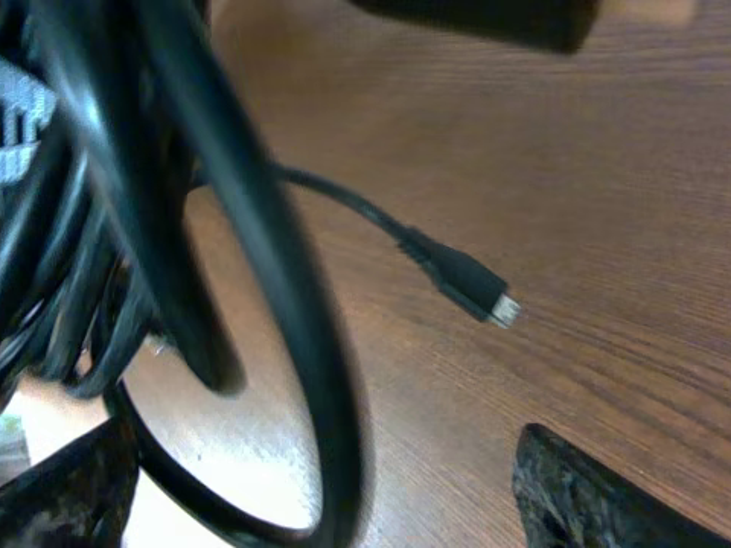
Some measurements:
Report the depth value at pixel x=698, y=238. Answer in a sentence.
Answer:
It's roughly 227mm from the lens.
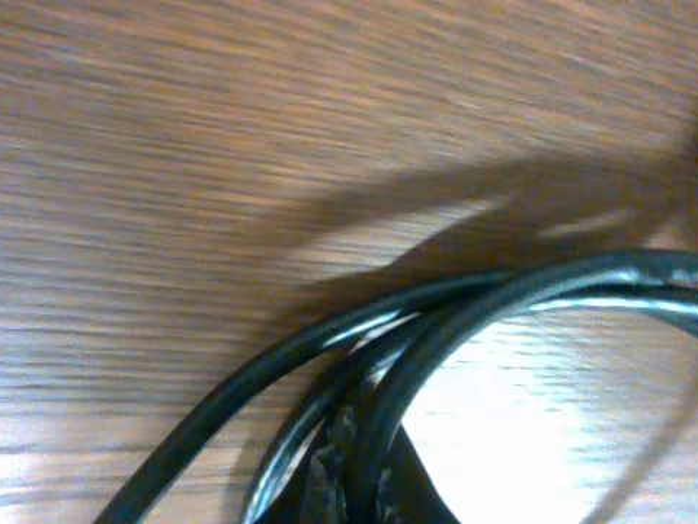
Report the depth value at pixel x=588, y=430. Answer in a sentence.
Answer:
It's roughly 111mm from the lens.
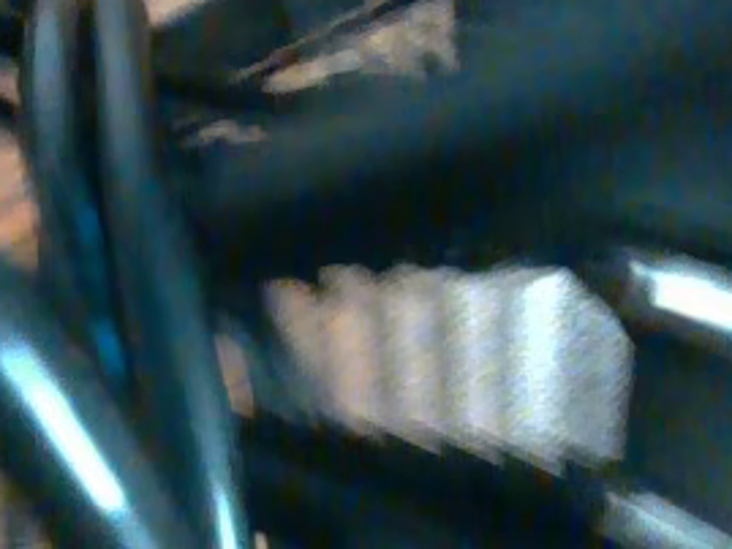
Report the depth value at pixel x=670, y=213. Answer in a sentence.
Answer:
It's roughly 58mm from the lens.
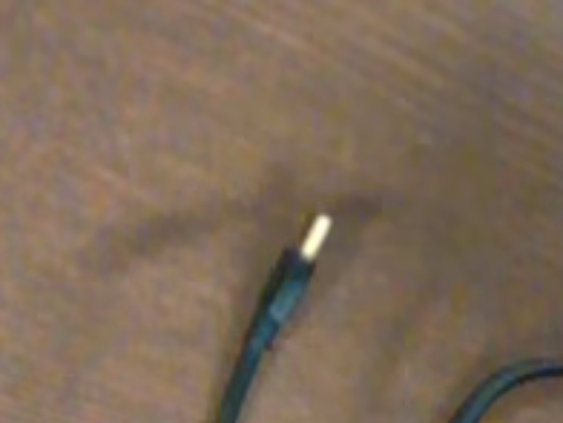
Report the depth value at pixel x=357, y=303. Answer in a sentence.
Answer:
It's roughly 276mm from the lens.
